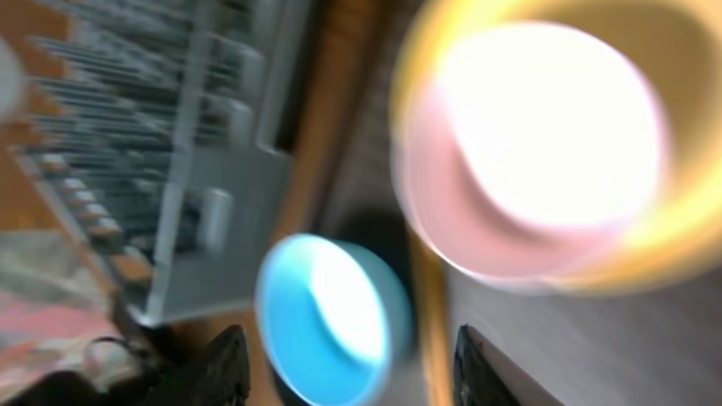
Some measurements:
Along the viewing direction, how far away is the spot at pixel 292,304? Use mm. Approx. 333 mm
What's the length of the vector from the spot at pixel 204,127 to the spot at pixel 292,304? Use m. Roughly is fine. Approx. 0.15 m
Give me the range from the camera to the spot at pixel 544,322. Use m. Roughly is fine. Approx. 0.24 m
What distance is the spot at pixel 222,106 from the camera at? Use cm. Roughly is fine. Approx. 30 cm
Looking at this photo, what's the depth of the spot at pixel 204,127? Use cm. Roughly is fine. Approx. 29 cm
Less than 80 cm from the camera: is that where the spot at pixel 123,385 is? Yes
